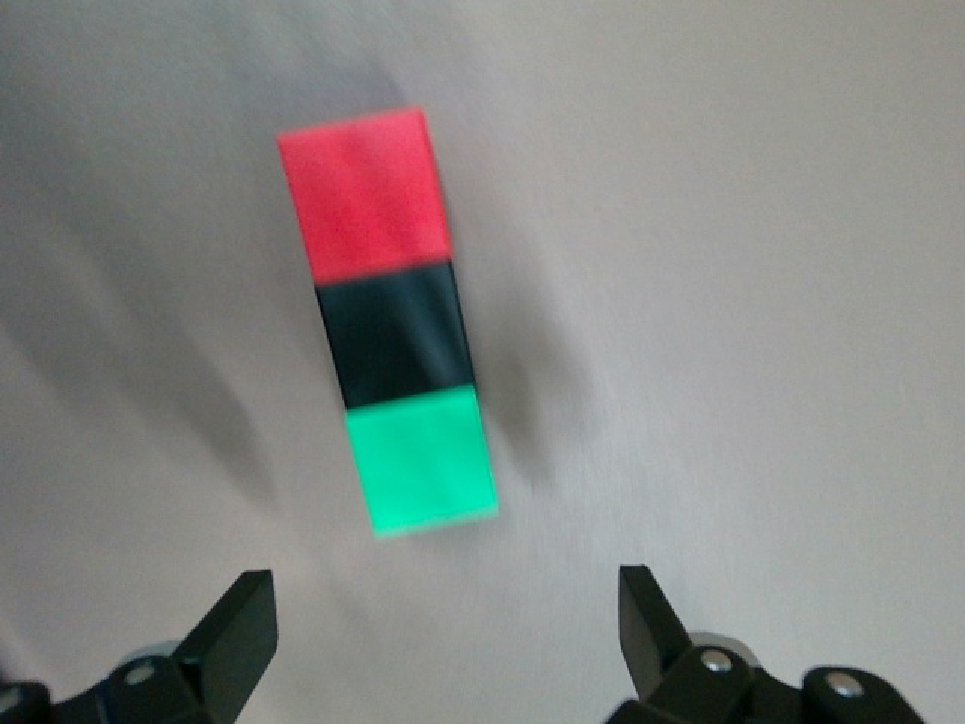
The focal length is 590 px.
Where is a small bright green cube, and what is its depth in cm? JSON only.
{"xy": [419, 444], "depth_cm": 15.0}
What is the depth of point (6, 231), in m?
0.171
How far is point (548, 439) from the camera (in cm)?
19.8
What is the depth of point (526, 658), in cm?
21.6
